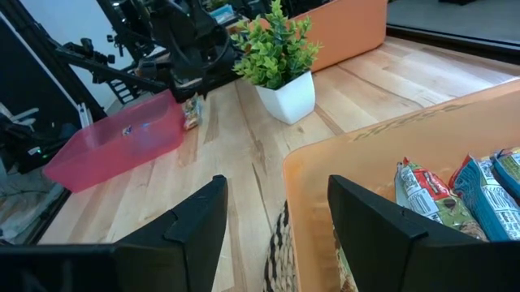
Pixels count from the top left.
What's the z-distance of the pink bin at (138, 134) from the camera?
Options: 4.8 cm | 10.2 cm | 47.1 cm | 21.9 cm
47.1 cm
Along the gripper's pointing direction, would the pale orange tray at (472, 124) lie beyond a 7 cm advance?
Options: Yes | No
Yes
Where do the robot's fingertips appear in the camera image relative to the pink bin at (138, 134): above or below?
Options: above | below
below
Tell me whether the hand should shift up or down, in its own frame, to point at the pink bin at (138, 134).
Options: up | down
down
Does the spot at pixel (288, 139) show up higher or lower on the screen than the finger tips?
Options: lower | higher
higher
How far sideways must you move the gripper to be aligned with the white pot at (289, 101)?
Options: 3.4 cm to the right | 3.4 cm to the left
3.4 cm to the right
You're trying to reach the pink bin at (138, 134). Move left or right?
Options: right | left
left
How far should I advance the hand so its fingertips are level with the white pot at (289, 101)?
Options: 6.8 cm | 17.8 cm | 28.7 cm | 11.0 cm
28.7 cm
